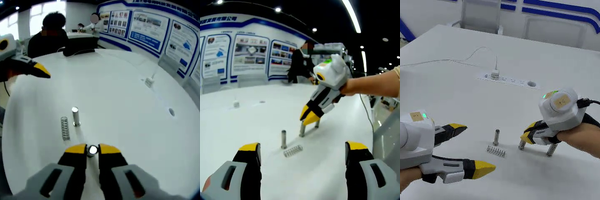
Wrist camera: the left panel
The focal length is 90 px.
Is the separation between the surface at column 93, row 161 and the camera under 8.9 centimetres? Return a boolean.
False
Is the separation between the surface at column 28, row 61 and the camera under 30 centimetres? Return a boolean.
True
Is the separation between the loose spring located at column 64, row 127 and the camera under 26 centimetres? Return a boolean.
True
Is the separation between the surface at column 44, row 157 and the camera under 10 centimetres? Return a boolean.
False
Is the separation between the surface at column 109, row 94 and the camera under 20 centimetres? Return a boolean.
False
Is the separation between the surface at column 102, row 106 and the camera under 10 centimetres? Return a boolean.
False
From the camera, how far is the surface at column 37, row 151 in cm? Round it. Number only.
13
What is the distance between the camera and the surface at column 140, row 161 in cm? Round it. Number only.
15
